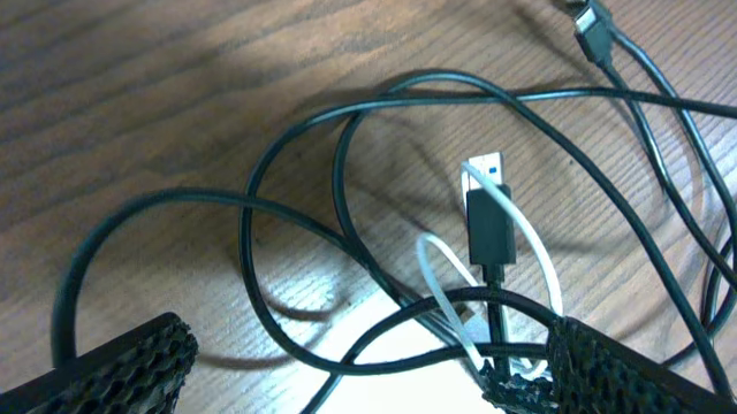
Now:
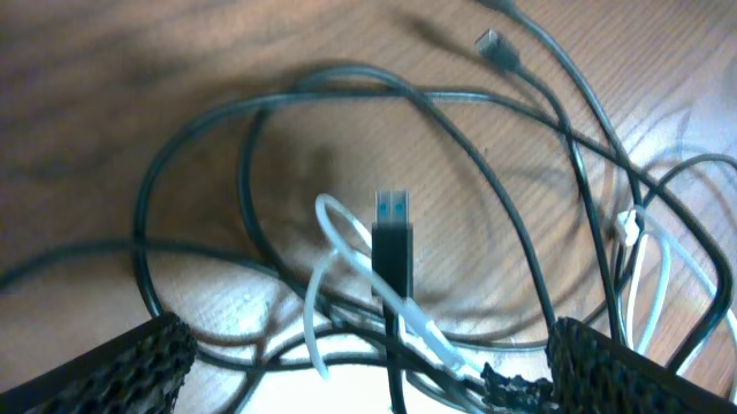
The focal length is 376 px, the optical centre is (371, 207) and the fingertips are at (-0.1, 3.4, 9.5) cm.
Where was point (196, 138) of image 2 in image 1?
[294, 140]
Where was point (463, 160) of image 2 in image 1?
[555, 163]
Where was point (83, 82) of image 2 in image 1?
[195, 88]
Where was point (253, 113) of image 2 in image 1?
[349, 116]
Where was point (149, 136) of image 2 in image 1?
[251, 138]
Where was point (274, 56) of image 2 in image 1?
[369, 64]
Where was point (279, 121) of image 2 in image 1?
[372, 124]
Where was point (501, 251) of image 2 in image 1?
[581, 268]
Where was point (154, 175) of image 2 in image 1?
[267, 164]
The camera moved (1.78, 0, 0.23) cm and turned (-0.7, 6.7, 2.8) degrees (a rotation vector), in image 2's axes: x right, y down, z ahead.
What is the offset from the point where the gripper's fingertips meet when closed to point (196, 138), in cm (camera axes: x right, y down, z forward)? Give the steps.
In image 1: (294, 140)
Lens distortion: small
Corrected for the turn = (294, 140) rotated by (0.7, -6.7, -2.8) degrees = (243, 138)
Shift in x = 243 − 196 = 47 px
Pixels from centre = 243 − 371 = -128 px
Depth = (focal length × move right − pixels from centre × move ahead) / shift = (376 × 1.78 − (-128) × 0.23) / 47 = (669.28 − (-29.44)) / 47 = 698.72 / 47 = 14.9 cm
Right of the camera = (x − centre x) × depth / focal length = (196 − 371) × 14.9 / 376 = -6.9 cm
Down from the camera = (y − centre y) × depth / focal length = (138 − 207) × 14.9 / 376 = -2.7 cm
From the fingertips = (right, down, depth) − fingertips = (-6.9, -2.7, 14.9) − (-0.1, 3.4, 9.5) = (-6.8, -6.1, 5.4) cm
Between the fingers? no
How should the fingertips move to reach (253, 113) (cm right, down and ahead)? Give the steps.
In image 1: (349, 116)
Lens distortion: small
Corrected for the turn = (349, 116) rotated by (0.7, -6.7, -2.8) degrees = (300, 112)
Shift in x = 300 − 253 = 47 px
Pixels from centre = 300 − 371 = -71 px
Depth = (focal length × move right − pixels from centre × move ahead) / shift = (376 × 1.78 − (-71) × 0.23) / 47 = (669.28 − (-16.33)) / 47 = 685.61 / 47 = 14.6 cm
Right of the camera = (x − centre x) × depth / focal length = (253 − 371) × 14.6 / 376 = -4.6 cm
Down from the camera = (y − centre y) × depth / focal length = (113 − 207) × 14.6 / 376 = -3.6 cm
From the fingertips = (right, down, depth) − fingertips = (-4.6, -3.6, 14.6) − (-0.1, 3.4, 9.5) = (-4.5, -7.0, 5.1) cm
Between the fingers? no
